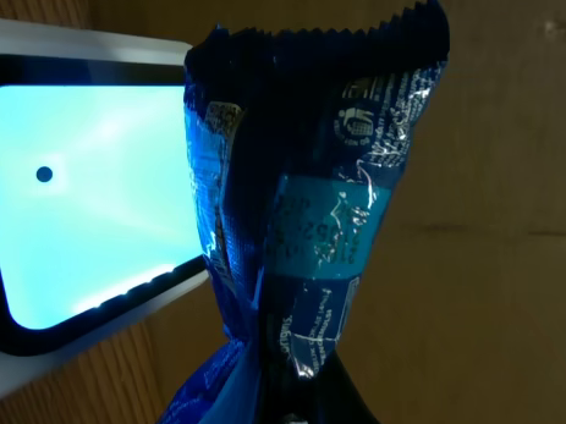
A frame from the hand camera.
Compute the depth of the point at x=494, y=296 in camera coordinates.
Its depth is about 224 millimeters.
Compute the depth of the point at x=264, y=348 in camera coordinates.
Its depth is about 72 millimeters.
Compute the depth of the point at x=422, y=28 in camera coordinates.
Its depth is about 68 millimeters.
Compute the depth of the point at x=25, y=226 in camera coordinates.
Its depth is about 96 millimeters.
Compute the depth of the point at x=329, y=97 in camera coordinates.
Its depth is about 67 millimeters.
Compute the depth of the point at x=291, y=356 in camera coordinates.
Its depth is about 71 millimeters.
